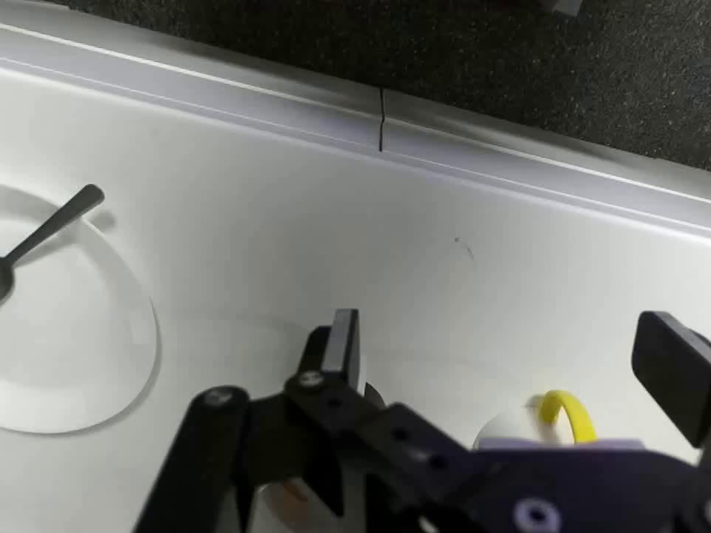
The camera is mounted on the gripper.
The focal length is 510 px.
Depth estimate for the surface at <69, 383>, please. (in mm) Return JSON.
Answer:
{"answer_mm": 387}
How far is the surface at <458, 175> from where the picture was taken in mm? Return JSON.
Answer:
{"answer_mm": 324}
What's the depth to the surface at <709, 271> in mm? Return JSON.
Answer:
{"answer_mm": 333}
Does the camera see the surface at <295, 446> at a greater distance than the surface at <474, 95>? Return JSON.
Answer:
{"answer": false}
